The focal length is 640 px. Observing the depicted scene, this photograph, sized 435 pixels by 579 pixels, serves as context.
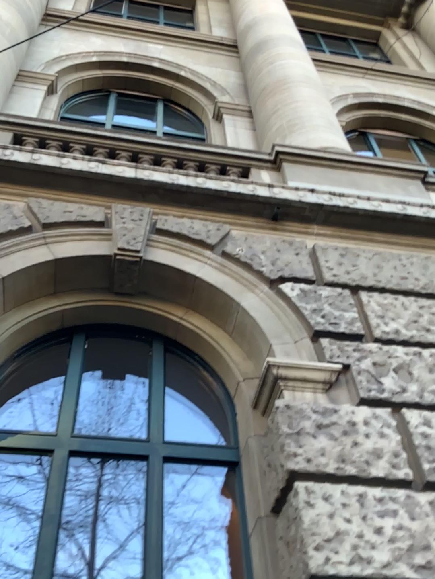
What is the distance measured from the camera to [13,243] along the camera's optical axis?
3966mm

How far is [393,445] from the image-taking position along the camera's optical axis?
3240 mm

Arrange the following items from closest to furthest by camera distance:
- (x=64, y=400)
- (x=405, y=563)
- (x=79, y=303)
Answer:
(x=405, y=563), (x=64, y=400), (x=79, y=303)

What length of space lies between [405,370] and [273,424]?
0.90 m

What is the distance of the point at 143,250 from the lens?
13.9ft

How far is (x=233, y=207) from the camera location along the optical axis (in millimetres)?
4750

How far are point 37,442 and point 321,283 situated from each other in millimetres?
2044

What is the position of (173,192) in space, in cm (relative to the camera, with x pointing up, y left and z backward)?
(71, 32, -469)

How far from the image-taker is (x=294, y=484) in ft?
9.81

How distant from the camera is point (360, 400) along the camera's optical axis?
348 cm

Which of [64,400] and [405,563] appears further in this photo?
[64,400]

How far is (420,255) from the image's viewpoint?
4.66m

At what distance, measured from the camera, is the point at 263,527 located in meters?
3.18

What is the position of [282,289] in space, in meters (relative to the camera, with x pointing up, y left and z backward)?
(0.00, -0.42, -4.11)

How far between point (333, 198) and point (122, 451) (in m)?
2.44

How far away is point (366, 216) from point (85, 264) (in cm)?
214

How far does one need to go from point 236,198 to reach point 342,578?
2.89 meters

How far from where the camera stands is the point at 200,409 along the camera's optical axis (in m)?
4.73

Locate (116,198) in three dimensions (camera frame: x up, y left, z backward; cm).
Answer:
(65, 72, -454)

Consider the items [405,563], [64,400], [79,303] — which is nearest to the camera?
[405,563]

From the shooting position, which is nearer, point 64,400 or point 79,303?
point 64,400

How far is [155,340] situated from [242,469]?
4.16ft
